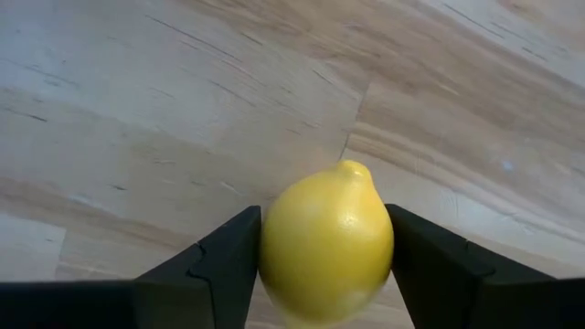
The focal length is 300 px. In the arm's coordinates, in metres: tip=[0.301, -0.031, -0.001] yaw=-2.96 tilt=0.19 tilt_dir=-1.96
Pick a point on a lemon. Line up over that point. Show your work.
Lemon: pixel (327, 234)
Spot straight below the gripper: (327, 215)
Gap right in the picture: about -0.004 m
Gap up in the picture: about 0.004 m
Picture right, in the arm's axes = (cos(yaw), sin(yaw)) = (cos(-2.96), sin(-2.96)) = (-0.984, -0.181)
Picture up, in the arm's axes = (-sin(yaw), cos(yaw)) = (0.181, -0.984)
Move = gap right * picture right + gap up * picture up = -0.004 * (-0.984, -0.181) + 0.004 * (0.181, -0.984) = (0.005, -0.003) m
Goal = tip + move = (0.301, -0.031) + (0.005, -0.003) = (0.306, -0.034) m
Length of the move = sqrt(0.005^2 + (-0.003)^2) = 0.006 m
Lined up before moving (within 0.02 m)? 0.006 < 0.02, so yes
